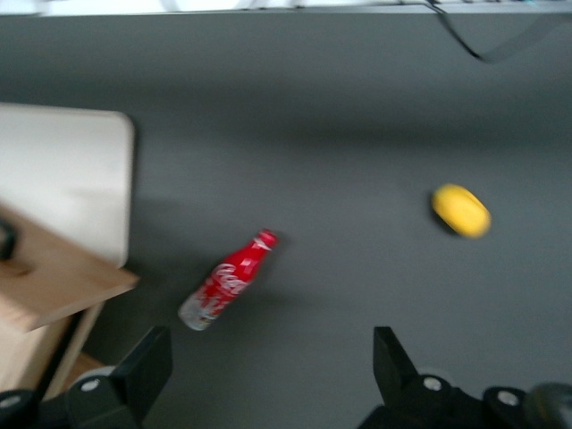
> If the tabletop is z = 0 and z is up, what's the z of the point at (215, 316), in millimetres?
19 mm
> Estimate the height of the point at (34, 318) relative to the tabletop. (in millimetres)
297 mm
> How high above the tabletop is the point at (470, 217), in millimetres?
47 mm
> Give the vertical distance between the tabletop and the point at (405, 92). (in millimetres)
0 mm
